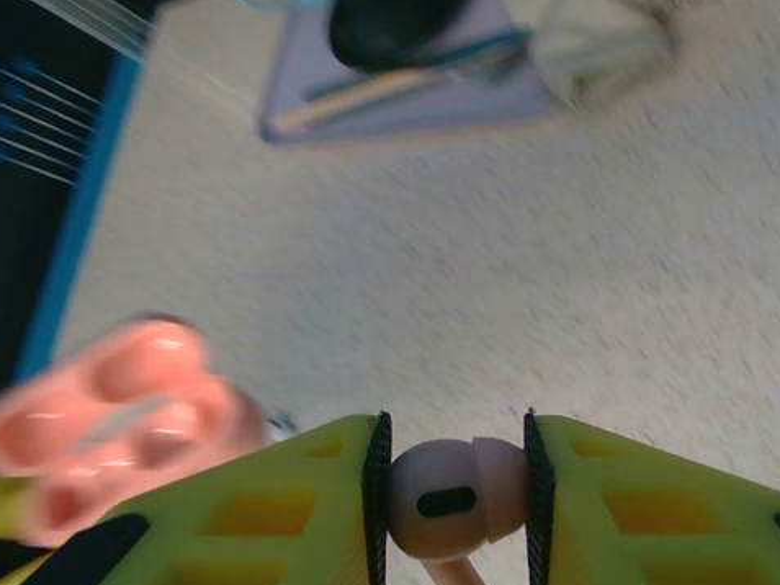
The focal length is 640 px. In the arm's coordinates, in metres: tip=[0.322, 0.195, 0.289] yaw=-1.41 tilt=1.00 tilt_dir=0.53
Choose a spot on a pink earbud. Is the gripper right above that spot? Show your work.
Pink earbud: at (442, 500)
Spot straight below the gripper: (456, 448)
Error right in the image ≈ 0.003 m
Error up in the image ≈ -0.008 m
Image right, in the arm's axes = (cos(yaw), sin(yaw)) = (cos(-1.41), sin(-1.41)) = (0.160, -0.987)
Image up, in the arm's axes = (-sin(yaw), cos(yaw)) = (0.987, 0.160)
Move = error right · image right + error up · image up = 0.003 · (0.160, -0.987) + (-0.008) · (0.987, 0.160) = (-0.007, -0.004) m
Goal = tip + move = (0.322, 0.195) + (-0.007, -0.004) = (0.315, 0.191) m
Length of the move = √((-0.007)² + (-0.004)²) = 0.008 m
Lined up (within 0.02 m)? 0.008 < 0.02, so yes
